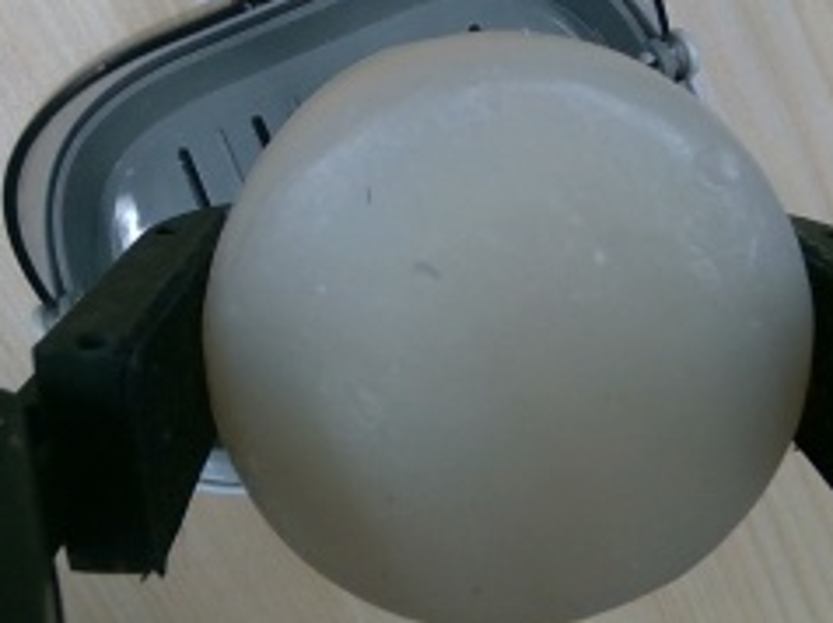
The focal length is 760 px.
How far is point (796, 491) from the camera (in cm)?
22.2
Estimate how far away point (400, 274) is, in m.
0.073
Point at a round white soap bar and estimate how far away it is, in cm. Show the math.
Location: (509, 292)
Edge pixels: (208, 330), (810, 330)
Span in the image = 810 - 208 = 602 px
Physical span ≈ 6.3 cm
Distance from the camera = focal length * physical span / span in the image = 760 * 6.3 / 602 = 8.0 cm
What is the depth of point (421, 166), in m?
0.072
